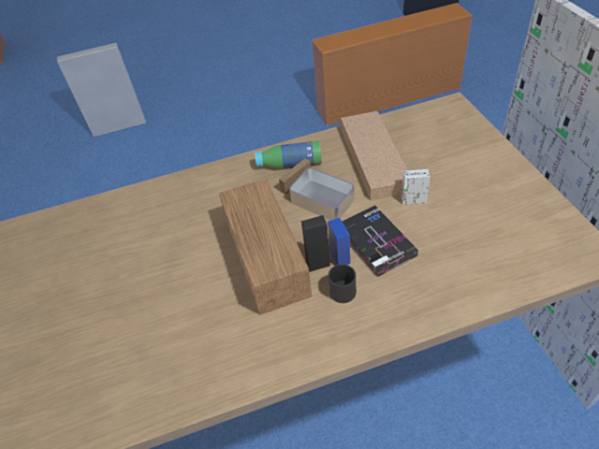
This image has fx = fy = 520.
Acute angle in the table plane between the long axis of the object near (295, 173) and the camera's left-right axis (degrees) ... 47 degrees
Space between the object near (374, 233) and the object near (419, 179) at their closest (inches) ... 2 inches
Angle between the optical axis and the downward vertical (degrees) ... 42 degrees
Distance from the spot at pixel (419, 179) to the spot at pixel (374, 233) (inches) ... 5 inches
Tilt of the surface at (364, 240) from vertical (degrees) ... 90 degrees
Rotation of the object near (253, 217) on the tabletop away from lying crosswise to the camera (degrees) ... 71 degrees
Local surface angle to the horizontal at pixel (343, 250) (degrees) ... 90 degrees
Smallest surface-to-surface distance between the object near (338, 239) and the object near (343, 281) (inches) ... 1 inch
